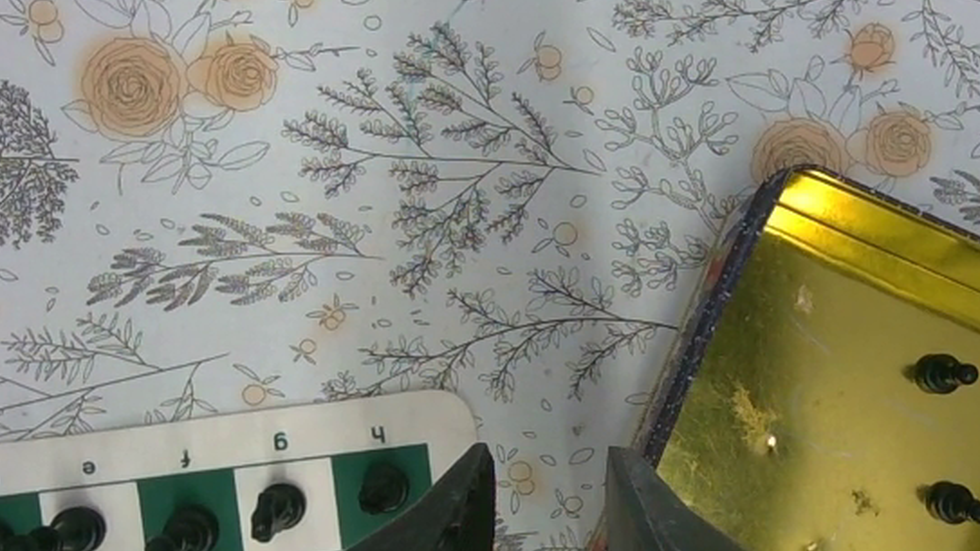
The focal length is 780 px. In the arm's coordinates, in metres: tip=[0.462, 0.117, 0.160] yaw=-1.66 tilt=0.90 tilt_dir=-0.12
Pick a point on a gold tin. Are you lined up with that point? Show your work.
Gold tin: at (805, 439)
Going straight down, the gripper lands at: (541, 426)
Offset right in the picture ≈ 0.103 m
Offset up in the picture ≈ -0.006 m
Picture right, in the arm's axes = (cos(yaw), sin(yaw)) = (cos(-1.66), sin(-1.66)) = (-0.089, -0.996)
Picture up, in the arm's axes = (-sin(yaw), cos(yaw)) = (0.996, -0.089)
Move = offset right · picture right + offset up · picture up = 0.103 · (-0.089, -0.996) + (-0.006) · (0.996, -0.089) = (-0.015, -0.102) m
Goal = tip + move = (0.462, 0.117) + (-0.015, -0.102) = (0.447, 0.015) m
Length of the move = √((-0.015)² + (-0.102)²) = 0.103 m
Lined up (within 0.02 m)? 0.103 ≥ 0.02, so no
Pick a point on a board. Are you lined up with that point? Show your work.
Board: at (125, 472)
Going straight down, the gripper lands at: (541, 426)
Offset right in the picture ≈ -0.158 m
Offset up in the picture ≈ -0.016 m
Picture right, in the arm's axes = (cos(yaw), sin(yaw)) = (cos(-1.66), sin(-1.66)) = (-0.089, -0.996)
Picture up, in the arm's axes = (-sin(yaw), cos(yaw)) = (0.996, -0.089)
Move = offset right · picture right + offset up · picture up = -0.158 · (-0.089, -0.996) + (-0.016) · (0.996, -0.089) = (-0.002, 0.159) m
Goal = tip + move = (0.462, 0.117) + (-0.002, 0.159) = (0.460, 0.276) m
Length of the move = √((-0.002)² + 0.159²) = 0.159 m
Lined up (within 0.02 m)? 0.159 ≥ 0.02, so no
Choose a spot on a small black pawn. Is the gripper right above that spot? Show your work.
Small black pawn: at (280, 503)
Going straight down, the gripper lands at: (541, 426)
Offset right in the picture ≈ -0.095 m
Offset up in the picture ≈ -0.027 m
Picture right, in the arm's axes = (cos(yaw), sin(yaw)) = (cos(-1.66), sin(-1.66)) = (-0.089, -0.996)
Picture up, in the arm's axes = (-sin(yaw), cos(yaw)) = (0.996, -0.089)
Move = offset right · picture right + offset up · picture up = -0.095 · (-0.089, -0.996) + (-0.027) · (0.996, -0.089) = (-0.018, 0.097) m
Goal = tip + move = (0.462, 0.117) + (-0.018, 0.097) = (0.444, 0.214) m
Length of the move = √((-0.018)² + 0.097²) = 0.099 m
Lined up (within 0.02 m)? 0.099 ≥ 0.02, so no
